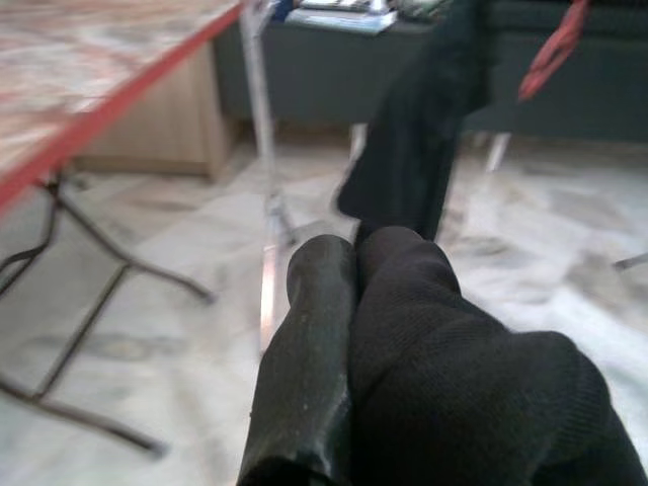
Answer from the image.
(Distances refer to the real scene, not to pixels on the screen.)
(1) Distance of the spot at (132, 41) relative to the spot at (227, 374)?
Solution: I get 69.0 centimeters.
(2) Report the depth value at the spot at (132, 41).
Solution: About 49.6 centimeters from the camera.
(3) depth from camera for the spot at (431, 419)
Solution: It's 6.6 centimeters away.
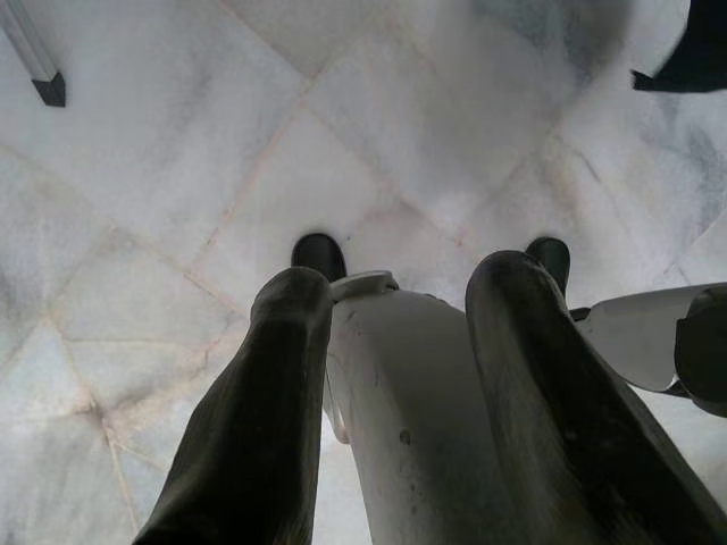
(4) Distance of the spot at (215, 73) relative to the spot at (339, 17)?
Solution: I get 16.5 centimeters.
(5) Report the depth value at the spot at (322, 35).
Solution: About 55.1 centimeters from the camera.
(6) depth from camera for the spot at (145, 365)
Solution: It's 59.0 centimeters away.
